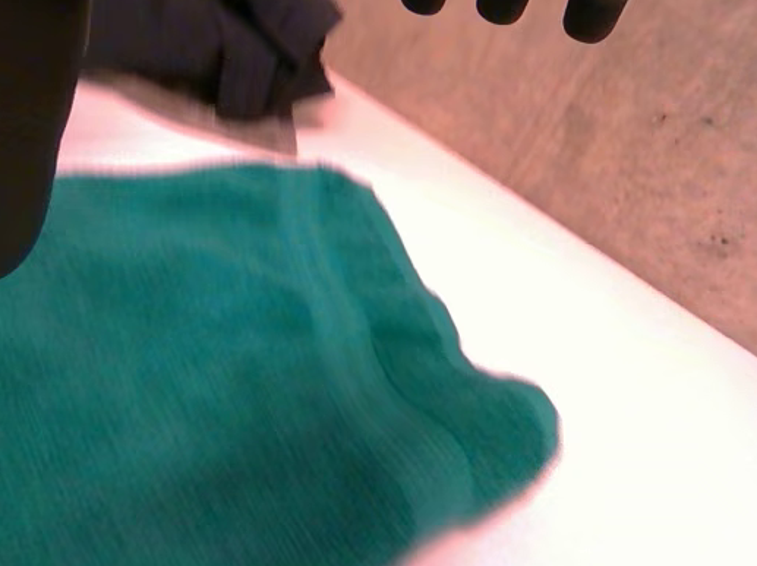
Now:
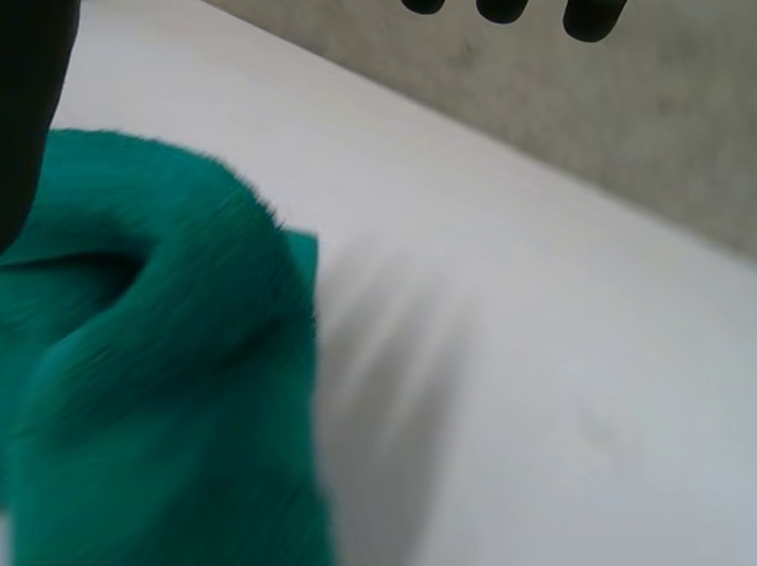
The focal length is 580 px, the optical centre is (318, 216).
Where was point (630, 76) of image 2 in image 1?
out of view
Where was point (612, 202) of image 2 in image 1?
out of view
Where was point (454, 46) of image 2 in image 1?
[703, 232]
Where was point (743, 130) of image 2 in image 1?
out of view
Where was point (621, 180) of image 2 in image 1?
out of view
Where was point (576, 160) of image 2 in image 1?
out of view
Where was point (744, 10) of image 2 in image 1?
out of view
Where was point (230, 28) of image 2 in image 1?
[454, 168]
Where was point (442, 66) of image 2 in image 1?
[684, 250]
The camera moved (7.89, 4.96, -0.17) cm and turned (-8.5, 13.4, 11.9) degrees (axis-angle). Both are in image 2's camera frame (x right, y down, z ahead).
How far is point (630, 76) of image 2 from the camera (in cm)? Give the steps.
Same point in image 1: out of view, so can't triangulate
Depth ≈ 57.4 cm
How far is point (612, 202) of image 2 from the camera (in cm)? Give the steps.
Same point in image 1: out of view, so can't triangulate
Depth ≈ 60.5 cm
